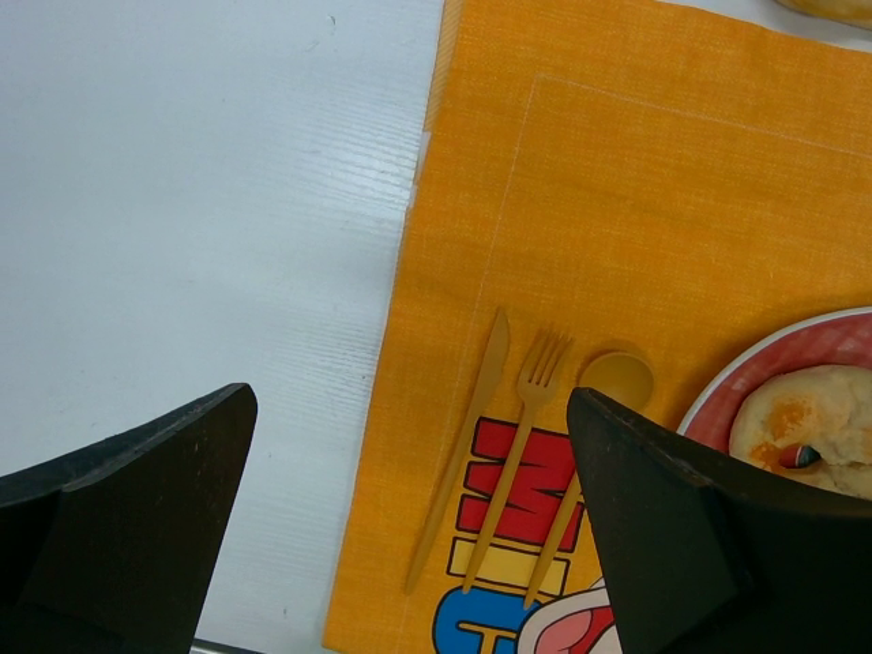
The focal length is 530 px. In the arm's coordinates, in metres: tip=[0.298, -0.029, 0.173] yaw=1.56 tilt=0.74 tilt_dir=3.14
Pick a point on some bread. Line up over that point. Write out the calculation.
Bread: at (819, 408)
Spot straight below the gripper: (423, 324)
Offset right in the picture ≈ 0.198 m
Offset up in the picture ≈ -0.035 m
Picture right, in the arm's axes = (cos(yaw), sin(yaw)) = (cos(1.56), sin(1.56)) = (0.011, 1.000)
Picture up, in the arm's axes = (-sin(yaw), cos(yaw)) = (-1.000, 0.011)
Move = offset right * picture right + offset up * picture up = 0.198 * (0.011, 1.000) + (-0.035) * (-1.000, 0.011) = (0.037, 0.198) m
New position = tip + move = (0.298, -0.029) + (0.037, 0.198) = (0.335, 0.169) m
Length of the move = sqrt(0.037^2 + 0.198^2) = 0.201 m
Lined up already (within 0.02 m)? 0.201 >= 0.02, so no
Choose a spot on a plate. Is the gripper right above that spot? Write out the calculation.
Plate: at (837, 337)
Spot straight below the gripper: (423, 324)
Offset right in the picture ≈ 0.219 m
Offset up in the picture ≈ -0.003 m
Picture right, in the arm's axes = (cos(yaw), sin(yaw)) = (cos(1.56), sin(1.56)) = (0.011, 1.000)
Picture up, in the arm's axes = (-sin(yaw), cos(yaw)) = (-1.000, 0.011)
Move = offset right * picture right + offset up * picture up = 0.219 * (0.011, 1.000) + (-0.003) * (-1.000, 0.011) = (0.005, 0.219) m
New position = tip + move = (0.298, -0.029) + (0.005, 0.219) = (0.303, 0.190) m
Length of the move = sqrt(0.005^2 + 0.219^2) = 0.219 m
Lined up (within 0.02 m)? 0.219 >= 0.02, so no
